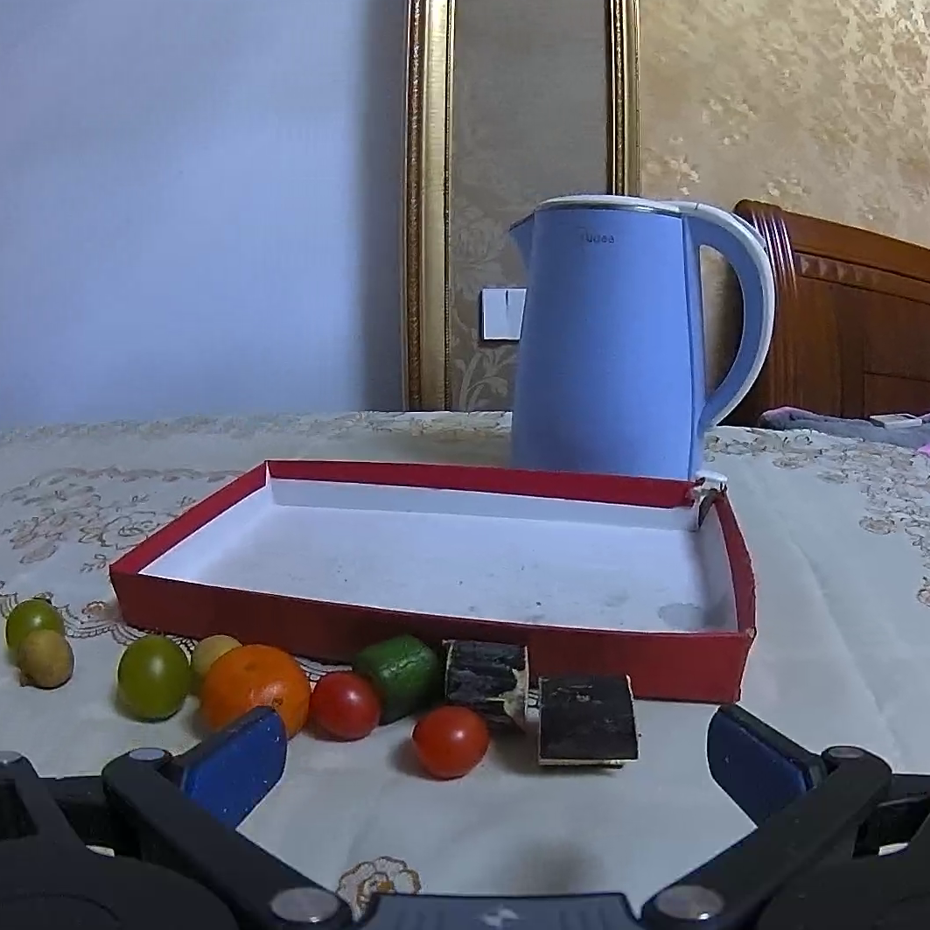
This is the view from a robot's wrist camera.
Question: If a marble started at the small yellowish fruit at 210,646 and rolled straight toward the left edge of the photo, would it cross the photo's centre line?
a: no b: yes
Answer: a: no

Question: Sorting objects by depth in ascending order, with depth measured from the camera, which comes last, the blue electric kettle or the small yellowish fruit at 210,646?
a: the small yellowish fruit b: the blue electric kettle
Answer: b: the blue electric kettle

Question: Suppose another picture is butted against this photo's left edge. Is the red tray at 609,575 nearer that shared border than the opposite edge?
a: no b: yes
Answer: a: no

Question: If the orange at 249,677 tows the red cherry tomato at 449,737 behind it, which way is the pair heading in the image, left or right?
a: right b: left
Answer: b: left

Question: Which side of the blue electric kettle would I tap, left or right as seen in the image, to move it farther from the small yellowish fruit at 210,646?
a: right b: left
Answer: b: left

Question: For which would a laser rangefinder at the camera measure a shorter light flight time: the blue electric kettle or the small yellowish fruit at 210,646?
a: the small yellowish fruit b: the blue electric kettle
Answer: a: the small yellowish fruit

